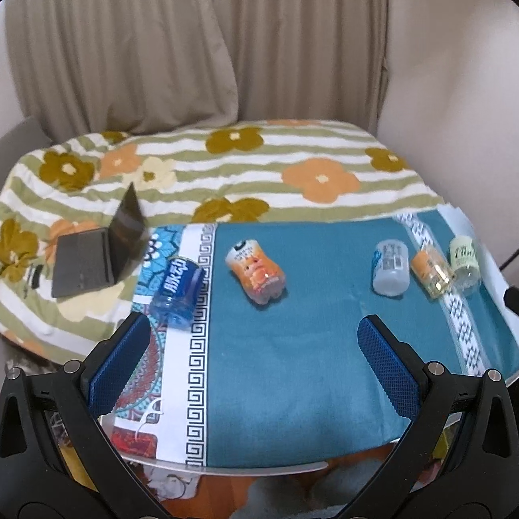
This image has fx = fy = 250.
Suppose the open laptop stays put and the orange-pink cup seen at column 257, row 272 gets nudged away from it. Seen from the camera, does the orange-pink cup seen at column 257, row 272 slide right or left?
right
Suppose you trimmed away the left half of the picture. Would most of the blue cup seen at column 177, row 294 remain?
no
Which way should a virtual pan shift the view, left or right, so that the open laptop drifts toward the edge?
right
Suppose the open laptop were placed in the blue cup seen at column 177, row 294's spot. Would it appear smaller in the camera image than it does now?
no
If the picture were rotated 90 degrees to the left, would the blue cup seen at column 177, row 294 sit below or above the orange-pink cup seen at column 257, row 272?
below
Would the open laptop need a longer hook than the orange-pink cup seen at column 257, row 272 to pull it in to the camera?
yes
